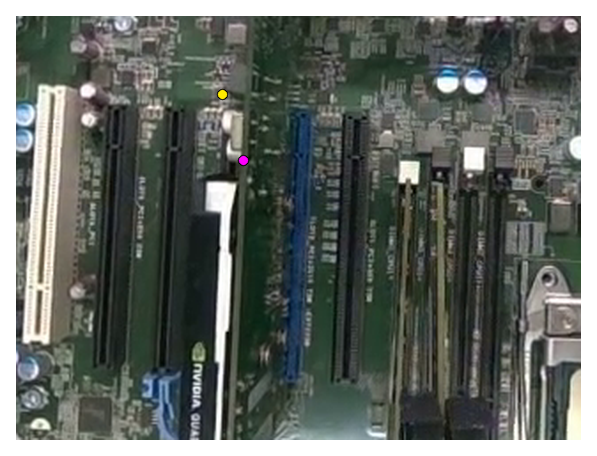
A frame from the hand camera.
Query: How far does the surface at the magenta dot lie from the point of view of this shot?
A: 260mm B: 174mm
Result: B
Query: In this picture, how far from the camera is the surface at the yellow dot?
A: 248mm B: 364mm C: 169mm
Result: A
